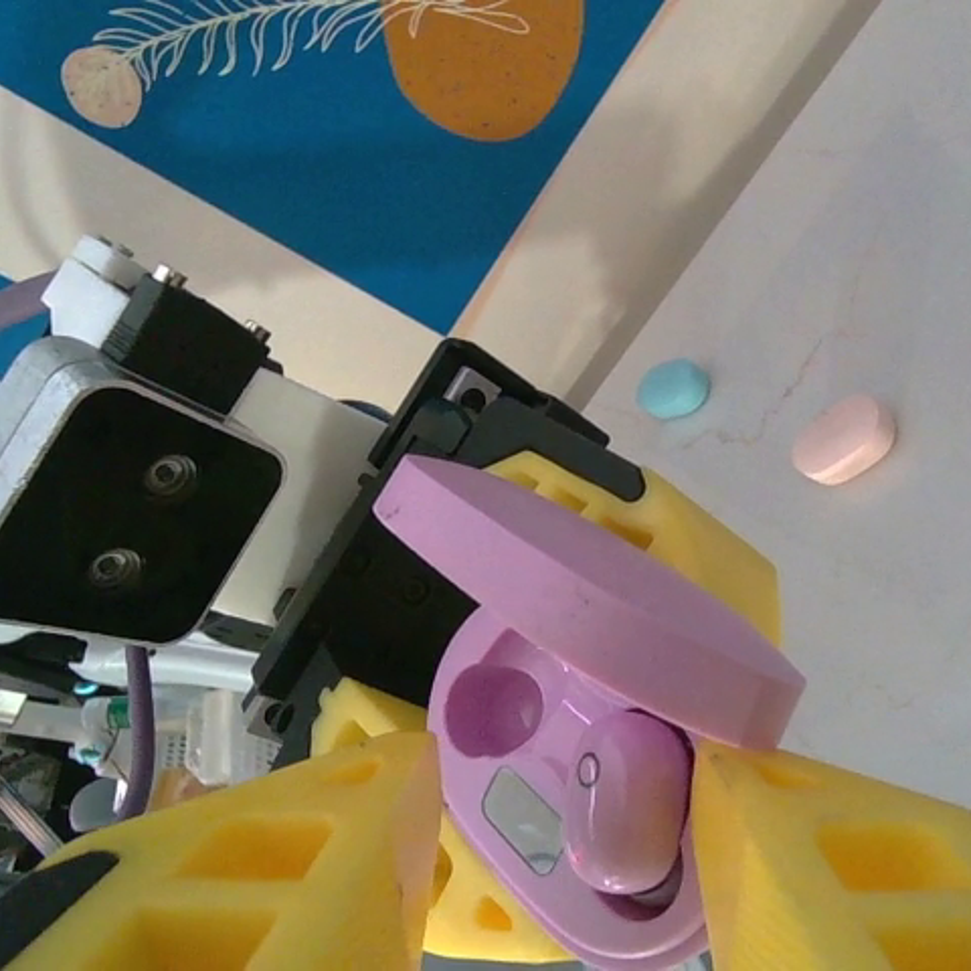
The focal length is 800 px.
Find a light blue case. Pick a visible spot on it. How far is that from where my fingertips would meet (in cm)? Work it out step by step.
Where the fingertips would meet: pixel (569, 770), depth ≈ 9.4 cm
Light blue case: pixel (678, 387), depth ≈ 59.6 cm
Ahead = object depth − fingertip depth = 59.6 − 9.4 = 50.2 cm
Right of the fingertips ≈ 9.0 cm
Down from the fingertips ≈ -10.5 cm
Straight-line distance = √(ahead² + right² + down²) = √(50.2² + 9.0² + (-10.5)²) = 52.1 cm
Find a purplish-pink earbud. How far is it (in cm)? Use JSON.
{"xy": [628, 800], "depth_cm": 9.1}
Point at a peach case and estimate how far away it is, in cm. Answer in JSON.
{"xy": [846, 437], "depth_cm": 45.2}
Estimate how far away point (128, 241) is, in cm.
59.4
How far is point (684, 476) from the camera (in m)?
0.58
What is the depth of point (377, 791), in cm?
7.4
